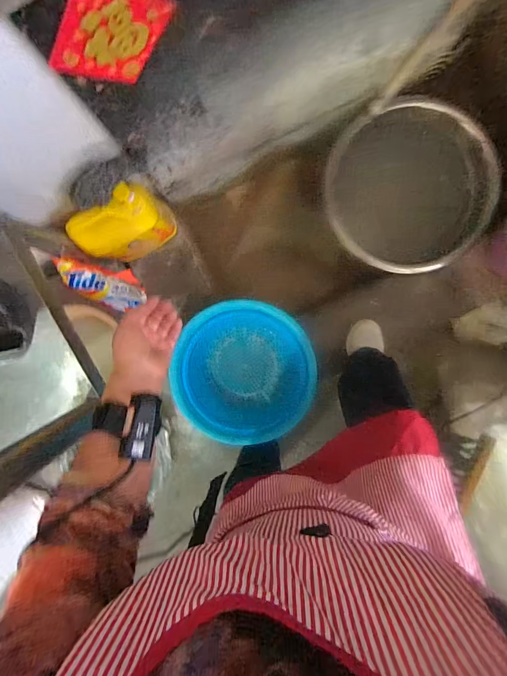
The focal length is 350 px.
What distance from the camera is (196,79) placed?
55.4 cm

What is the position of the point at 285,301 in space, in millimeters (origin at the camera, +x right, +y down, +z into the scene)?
(114, -130, 1247)

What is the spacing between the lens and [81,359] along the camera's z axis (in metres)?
0.61

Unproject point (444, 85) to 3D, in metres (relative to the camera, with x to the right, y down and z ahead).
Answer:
(0.515, -0.684, 0.945)

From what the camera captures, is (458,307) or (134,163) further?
(458,307)

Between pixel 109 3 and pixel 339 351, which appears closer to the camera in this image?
pixel 109 3

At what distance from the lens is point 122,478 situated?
14.05 inches

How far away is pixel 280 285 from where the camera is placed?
1228mm

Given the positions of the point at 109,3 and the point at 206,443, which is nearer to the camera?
the point at 109,3

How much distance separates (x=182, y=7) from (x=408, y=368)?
40.40 inches

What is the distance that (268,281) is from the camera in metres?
1.23

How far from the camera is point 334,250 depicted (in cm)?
113.1

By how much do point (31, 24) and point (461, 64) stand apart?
39.56 inches

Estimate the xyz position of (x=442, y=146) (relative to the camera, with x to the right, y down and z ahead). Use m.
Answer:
(0.474, -0.479, 0.876)

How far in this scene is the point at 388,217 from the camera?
1039mm

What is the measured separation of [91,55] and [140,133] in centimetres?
19.0

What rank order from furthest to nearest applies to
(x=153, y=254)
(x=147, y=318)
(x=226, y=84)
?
(x=153, y=254) → (x=226, y=84) → (x=147, y=318)

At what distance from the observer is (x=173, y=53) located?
0.48m

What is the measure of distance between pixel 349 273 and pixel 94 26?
919mm

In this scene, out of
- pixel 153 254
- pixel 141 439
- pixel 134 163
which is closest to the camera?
pixel 141 439

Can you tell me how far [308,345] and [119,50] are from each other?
26.84 inches

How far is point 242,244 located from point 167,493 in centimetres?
88.8

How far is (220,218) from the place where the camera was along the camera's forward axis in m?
1.06
